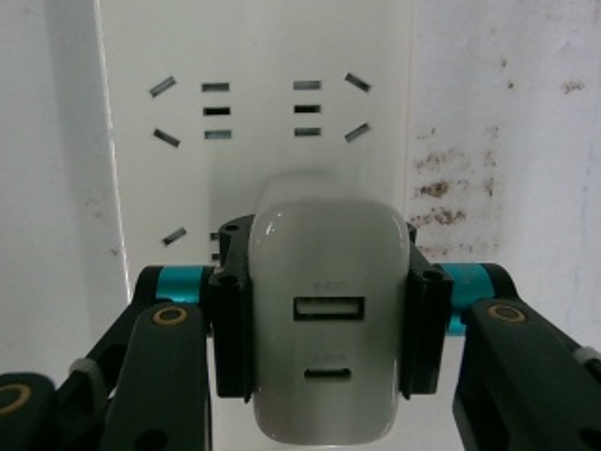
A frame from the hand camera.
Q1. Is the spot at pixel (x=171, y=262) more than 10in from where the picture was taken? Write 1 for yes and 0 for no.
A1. 0

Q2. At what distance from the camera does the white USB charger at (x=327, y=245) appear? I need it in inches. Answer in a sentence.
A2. That's 3.1in.

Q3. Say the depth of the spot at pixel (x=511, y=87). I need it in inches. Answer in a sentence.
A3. It's about 6.0in away.

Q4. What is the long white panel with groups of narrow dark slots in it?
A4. A power strip

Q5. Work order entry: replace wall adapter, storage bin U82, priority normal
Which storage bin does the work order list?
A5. U82

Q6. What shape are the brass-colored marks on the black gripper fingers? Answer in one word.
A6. Round

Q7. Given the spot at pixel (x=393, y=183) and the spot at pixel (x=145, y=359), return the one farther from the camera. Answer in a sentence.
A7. It's the spot at pixel (x=393, y=183).

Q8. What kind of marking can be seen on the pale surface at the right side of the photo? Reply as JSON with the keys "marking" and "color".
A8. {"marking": "stains", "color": "brown"}

